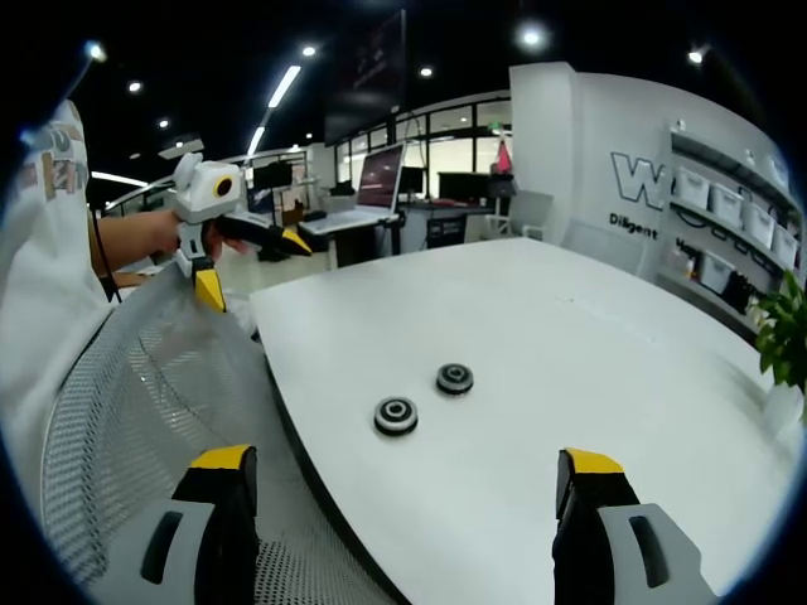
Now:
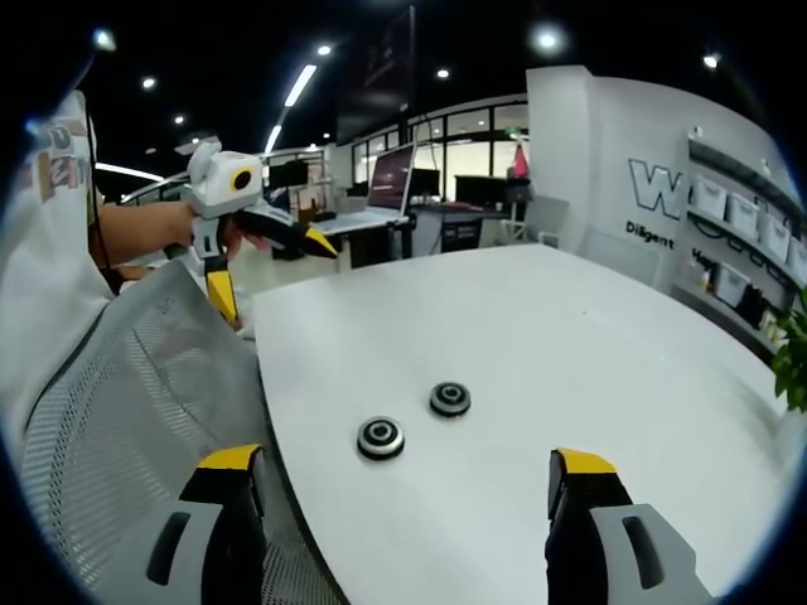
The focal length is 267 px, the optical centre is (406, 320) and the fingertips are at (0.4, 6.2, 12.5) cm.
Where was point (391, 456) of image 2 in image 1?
[407, 432]
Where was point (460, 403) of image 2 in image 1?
[464, 382]
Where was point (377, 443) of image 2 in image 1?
[393, 419]
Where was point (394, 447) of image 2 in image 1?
[409, 423]
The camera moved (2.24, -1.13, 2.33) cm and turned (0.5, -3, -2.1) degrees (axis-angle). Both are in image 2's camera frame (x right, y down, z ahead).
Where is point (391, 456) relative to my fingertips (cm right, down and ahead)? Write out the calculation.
In image 1: (407, 432)
Lens distortion: small
Without the rotation = (407, 432) rotated by (-0.5, 3, 2.1) degrees = (417, 435)
Parallax in x = 417 - 391 = 26 px
Pixels from centre = 417 - 406 = 11 px
Depth = (focal length * move right - pixels from centre * move ahead) / parallax = (267 * 2.24 - 11 * 2.33) / 26 = (598.08 - 25.63) / 26 = 572.45 / 26 = 22.0 cm
Right of the camera ≈ -1.4 cm
Down from the camera ≈ 12.4 cm
Offset = (right, down, depth) - fingertips = (-1.4, 12.4, 22.0) - (0.4, 6.2, 12.5) = (-1.8, 6.2, 9.5) cm
Between the fingers? no
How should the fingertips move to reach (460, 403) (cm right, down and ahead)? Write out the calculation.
In image 1: (464, 382)
Lens distortion: small
Without the rotation = (464, 382) rotated by (-0.5, 3, 2.1) degrees = (477, 388)
Parallax in x = 477 - 460 = 17 px
Pixels from centre = 477 - 406 = 71 px
Depth = (focal length * move right - pixels from centre * move ahead) / parallax = (267 * 2.24 - 71 * 2.33) / 17 = (598.08 - 165.43) / 17 = 432.65 / 17 = 25.4 cm
Right of the camera ≈ 5.4 cm
Down from the camera ≈ 8.4 cm
Offset = (right, down, depth) - fingertips = (5.4, 8.4, 25.4) - (0.4, 6.2, 12.5) = (5.0, 2.2, 12.9) cm
Between the fingers? no
